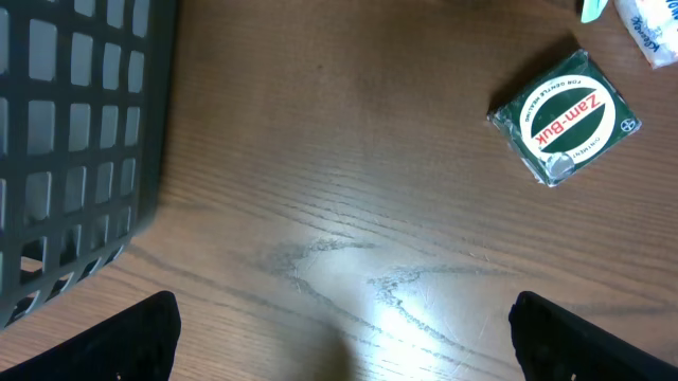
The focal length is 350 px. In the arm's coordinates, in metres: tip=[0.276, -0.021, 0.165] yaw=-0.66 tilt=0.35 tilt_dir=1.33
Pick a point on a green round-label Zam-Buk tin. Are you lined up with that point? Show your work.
Green round-label Zam-Buk tin: at (568, 118)
Spot straight below the gripper: (373, 203)
Offset right in the picture ≈ 0.123 m
Offset up in the picture ≈ 0.064 m
Picture right, in the arm's axes = (cos(yaw), sin(yaw)) = (cos(-0.66), sin(-0.66)) = (0.790, -0.613)
Picture up, in the arm's axes = (-sin(yaw), cos(yaw)) = (0.613, 0.790)
Move = offset right × picture right + offset up × picture up = 0.123 × (0.790, -0.613) + 0.064 × (0.613, 0.790) = (0.136, -0.025) m
Goal = tip + move = (0.276, -0.021) + (0.136, -0.025) = (0.412, -0.046) m
Distance to move = √(0.136² + (-0.025)²) = 0.138 m
Lined up (within 0.02 m)? 0.138 ≥ 0.02, so no
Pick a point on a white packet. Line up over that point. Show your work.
White packet: at (653, 37)
Spot straight below the gripper: (373, 203)
Offset right in the picture ≈ 0.164 m
Offset up in the picture ≈ 0.110 m
Picture right, in the arm's axes = (cos(yaw), sin(yaw)) = (cos(-0.66), sin(-0.66)) = (0.790, -0.613)
Picture up, in the arm's axes = (-sin(yaw), cos(yaw)) = (0.613, 0.790)
Move = offset right × picture right + offset up × picture up = 0.164 × (0.790, -0.613) + 0.110 × (0.613, 0.790) = (0.197, -0.014) m
Goal = tip + move = (0.276, -0.021) + (0.197, -0.014) = (0.473, -0.035) m
Distance to move = √(0.197² + (-0.014)²) = 0.197 m
Lined up before moving (within 0.02 m)? 0.197 ≥ 0.02, so no
